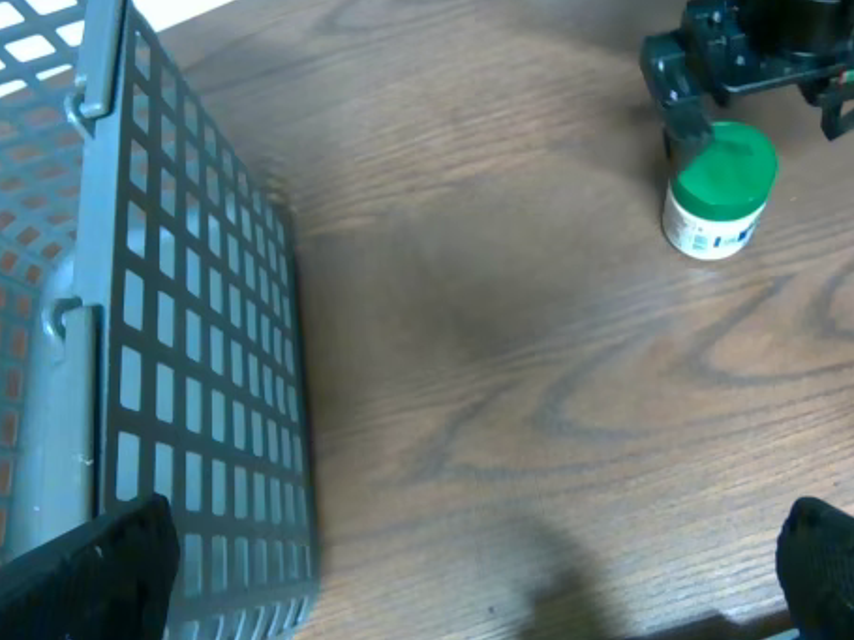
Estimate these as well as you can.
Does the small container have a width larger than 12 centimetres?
No

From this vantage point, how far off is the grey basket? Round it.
About 20 centimetres

